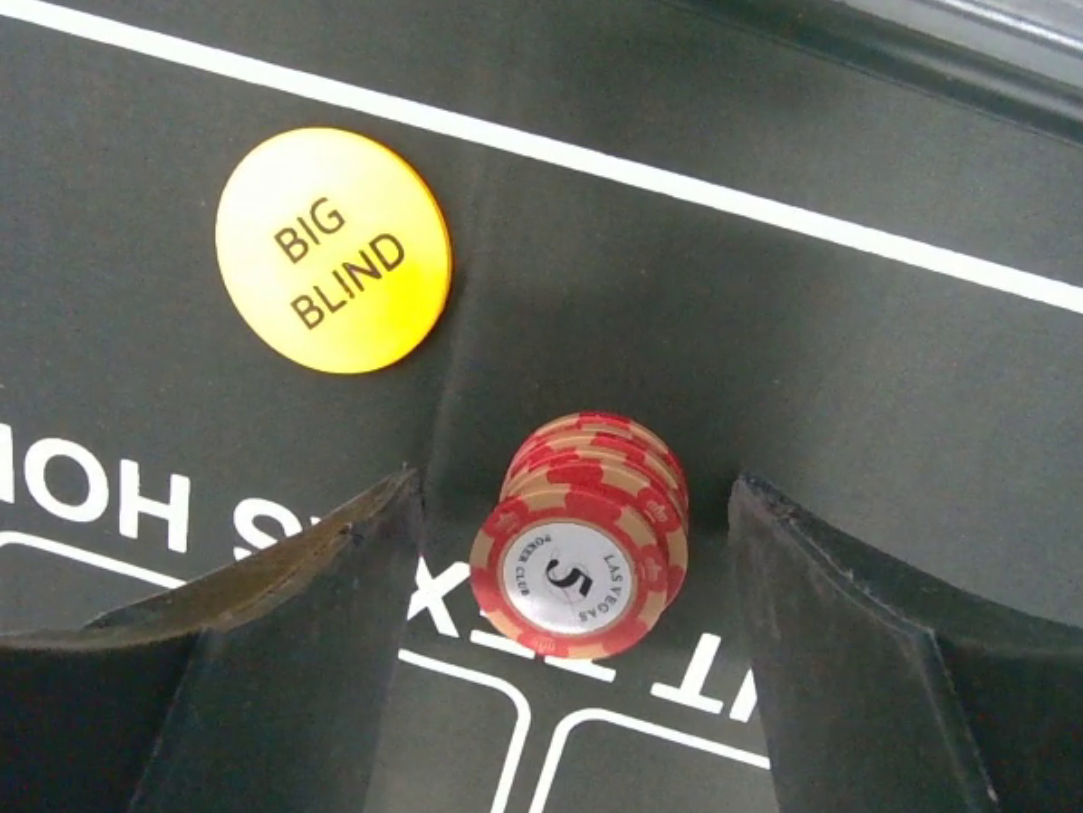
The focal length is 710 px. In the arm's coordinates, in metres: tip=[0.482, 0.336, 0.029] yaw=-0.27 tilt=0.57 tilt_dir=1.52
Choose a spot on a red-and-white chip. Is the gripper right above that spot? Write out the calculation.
Red-and-white chip: pixel (569, 567)
Going straight down, the gripper lands at: (573, 489)
Gap right in the image ≈ 0.002 m
Gap up in the image ≈ -0.010 m
Image right, in the arm's axes = (cos(yaw), sin(yaw)) = (cos(-0.27), sin(-0.27)) = (0.964, -0.267)
Image up, in the arm's axes = (-sin(yaw), cos(yaw)) = (0.267, 0.964)
Move = gap right × image right + gap up × image up = 0.002 × (0.964, -0.267) + (-0.010) × (0.267, 0.964) = (-0.001, -0.010) m
New position = tip + move = (0.482, 0.336) + (-0.001, -0.010) = (0.481, 0.326) m
Length of the move = √((-0.001)² + (-0.010)²) = 0.010 m
Lined up (within 0.02 m)? 0.010 < 0.02, so yes
